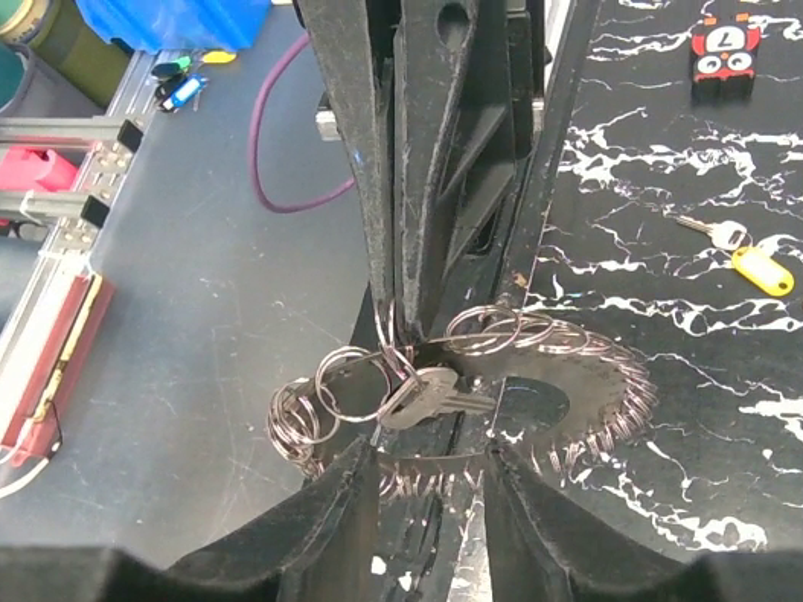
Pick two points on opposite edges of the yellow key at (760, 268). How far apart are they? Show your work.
Real size ≈ 5.0 cm
Opposite edges: (736, 250), (790, 292)
Size in the image = sqrt((790 - 736)^2 + (292 - 250)^2) = 68 px
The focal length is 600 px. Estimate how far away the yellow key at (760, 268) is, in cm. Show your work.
Distance from the camera = focal length * real size / size in the image = 600 * 5.0 / 68 = 44.1 cm
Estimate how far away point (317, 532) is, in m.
0.09
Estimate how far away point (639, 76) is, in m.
0.54
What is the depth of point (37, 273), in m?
0.73
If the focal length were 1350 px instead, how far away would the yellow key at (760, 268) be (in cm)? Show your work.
Distance from the camera = focal length * real size / size in the image = 1350 * 5.0 / 68 = 99.3 cm
